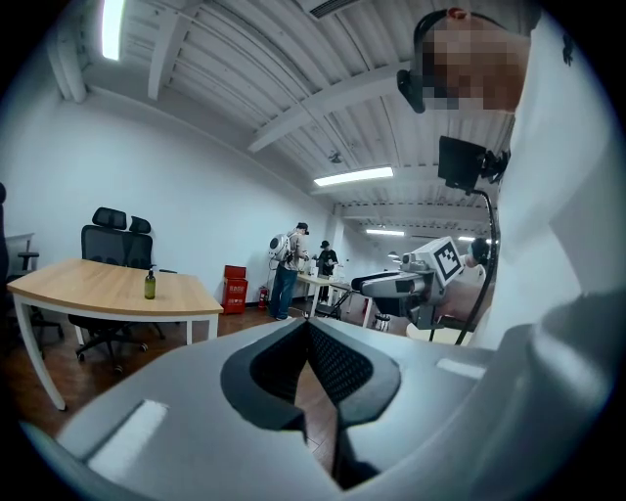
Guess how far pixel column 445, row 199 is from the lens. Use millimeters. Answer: Somewhere near 2299 millimeters.
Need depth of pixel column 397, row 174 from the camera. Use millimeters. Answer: About 2028 millimeters.
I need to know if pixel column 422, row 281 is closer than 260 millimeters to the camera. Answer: yep
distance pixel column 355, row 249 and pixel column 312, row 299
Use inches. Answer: Just about 81.9 inches.
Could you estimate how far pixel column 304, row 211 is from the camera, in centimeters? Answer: Somewhere near 288.3 centimeters.
